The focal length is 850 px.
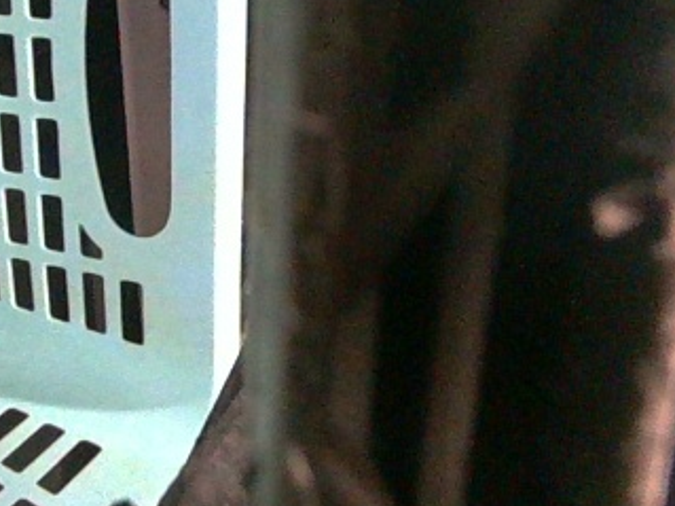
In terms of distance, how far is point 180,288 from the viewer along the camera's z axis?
0.275 meters

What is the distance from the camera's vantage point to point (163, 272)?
275 mm

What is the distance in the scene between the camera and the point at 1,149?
11.22 inches

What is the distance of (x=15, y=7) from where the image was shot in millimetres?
259

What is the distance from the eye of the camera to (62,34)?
10.11 inches

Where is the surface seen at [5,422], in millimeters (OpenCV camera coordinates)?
(-115, 59, 288)

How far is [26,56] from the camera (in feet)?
0.871

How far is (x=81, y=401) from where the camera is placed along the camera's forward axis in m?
0.300

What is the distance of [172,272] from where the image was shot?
0.274m

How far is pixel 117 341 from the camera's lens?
300 mm

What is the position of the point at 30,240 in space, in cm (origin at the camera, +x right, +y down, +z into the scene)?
(-11.2, -0.4, 29.8)

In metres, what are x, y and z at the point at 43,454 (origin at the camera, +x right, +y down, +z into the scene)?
(-0.098, 0.067, 0.278)
